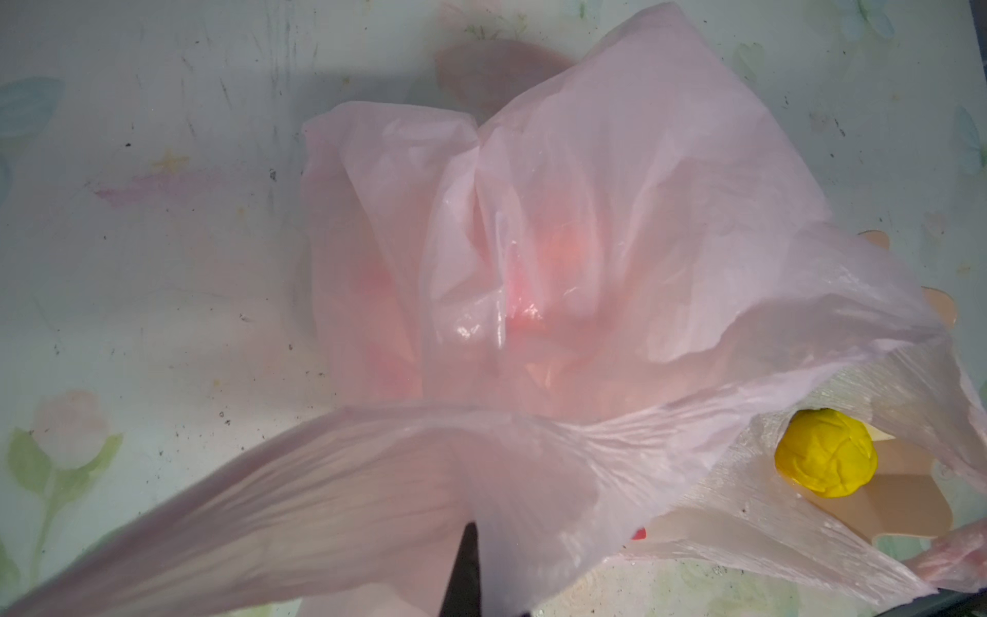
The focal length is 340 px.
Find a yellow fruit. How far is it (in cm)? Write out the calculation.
Pixel: (824, 455)
Endpoints: (811, 489), (847, 416)
Span in pixels = √((847 − 811)² + (489 − 416)²) = 81 px
Actual span ≈ 6.3 cm
Distance from the camera = focal length × actual span ÷ span in pixels = 340 × 6.3 ÷ 81 = 26.4 cm
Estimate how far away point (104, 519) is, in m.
0.22
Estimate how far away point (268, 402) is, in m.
0.25
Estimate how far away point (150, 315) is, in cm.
23.8
